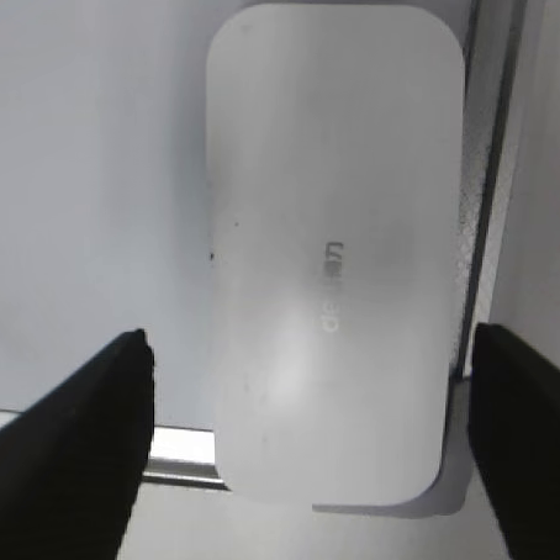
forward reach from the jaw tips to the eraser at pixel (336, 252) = 1.1 inches.
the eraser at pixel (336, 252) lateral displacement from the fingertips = 0.3 inches right.
